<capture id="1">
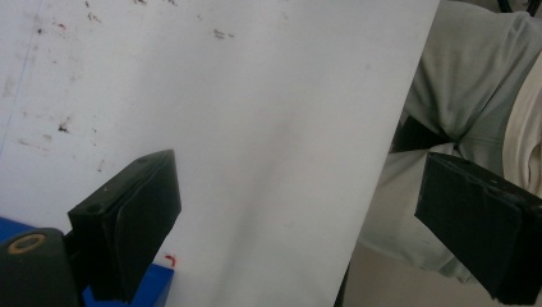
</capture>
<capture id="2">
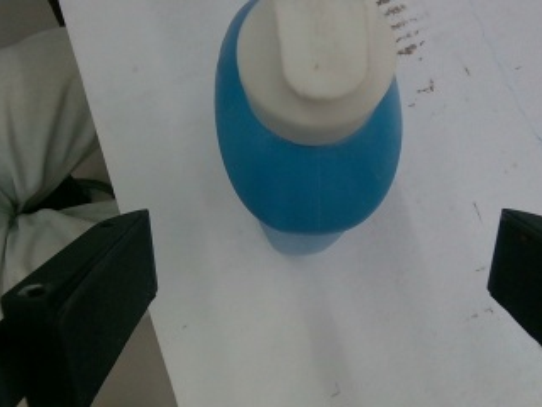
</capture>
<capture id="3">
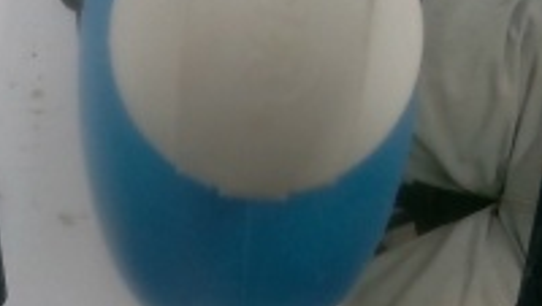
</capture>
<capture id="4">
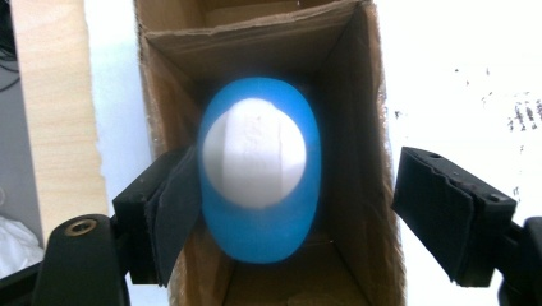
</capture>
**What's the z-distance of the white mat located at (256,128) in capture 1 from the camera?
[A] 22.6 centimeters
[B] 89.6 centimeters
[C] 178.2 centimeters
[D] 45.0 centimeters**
[A] 22.6 centimeters

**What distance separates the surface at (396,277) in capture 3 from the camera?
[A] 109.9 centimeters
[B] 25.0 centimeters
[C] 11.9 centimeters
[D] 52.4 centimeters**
[D] 52.4 centimeters

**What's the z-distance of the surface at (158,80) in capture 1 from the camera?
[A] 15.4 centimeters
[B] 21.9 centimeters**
[B] 21.9 centimeters

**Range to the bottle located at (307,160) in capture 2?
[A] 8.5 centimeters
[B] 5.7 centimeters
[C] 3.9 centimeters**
[A] 8.5 centimeters

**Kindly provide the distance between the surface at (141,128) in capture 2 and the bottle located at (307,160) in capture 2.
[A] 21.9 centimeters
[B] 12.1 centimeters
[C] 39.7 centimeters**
[A] 21.9 centimeters

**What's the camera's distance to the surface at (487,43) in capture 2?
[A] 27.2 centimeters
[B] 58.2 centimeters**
[A] 27.2 centimeters

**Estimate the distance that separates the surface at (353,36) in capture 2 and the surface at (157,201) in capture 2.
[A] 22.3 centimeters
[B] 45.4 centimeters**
[A] 22.3 centimeters

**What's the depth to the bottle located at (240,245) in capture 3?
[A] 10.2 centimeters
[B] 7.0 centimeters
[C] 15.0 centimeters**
[B] 7.0 centimeters

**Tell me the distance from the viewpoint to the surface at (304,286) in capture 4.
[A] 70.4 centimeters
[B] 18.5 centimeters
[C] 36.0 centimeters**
[B] 18.5 centimeters

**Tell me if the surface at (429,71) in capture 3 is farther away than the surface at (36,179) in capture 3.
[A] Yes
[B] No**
[A] Yes

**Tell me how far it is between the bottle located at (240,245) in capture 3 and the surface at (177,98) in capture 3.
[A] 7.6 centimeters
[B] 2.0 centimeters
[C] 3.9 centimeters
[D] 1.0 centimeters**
[B] 2.0 centimeters

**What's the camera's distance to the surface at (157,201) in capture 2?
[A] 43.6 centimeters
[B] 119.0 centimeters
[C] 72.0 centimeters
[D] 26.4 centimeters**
[D] 26.4 centimeters

